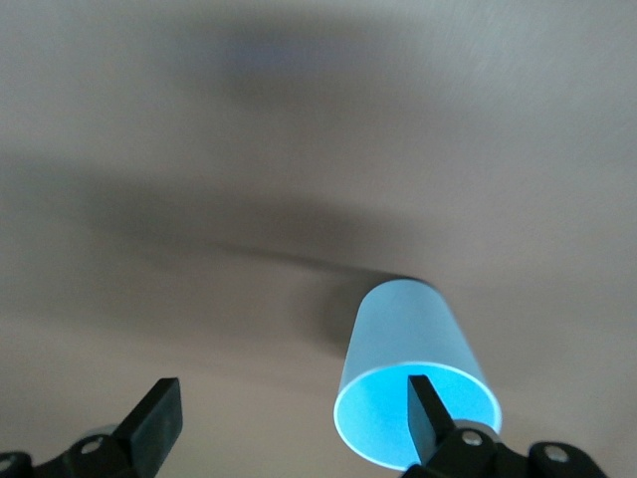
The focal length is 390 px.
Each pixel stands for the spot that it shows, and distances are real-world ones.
straight-line distance the spot at (519, 345) to the spot at (68, 120) = 31 cm
depth of the spot at (86, 377) = 33 cm
camera range to the spot at (68, 120) = 22 cm
depth difference (the spot at (147, 315) farther than the spot at (476, 285)) = 5 cm
camera-to-spot at (230, 117) distance = 21 cm
depth reading for the spot at (519, 345) = 25 cm
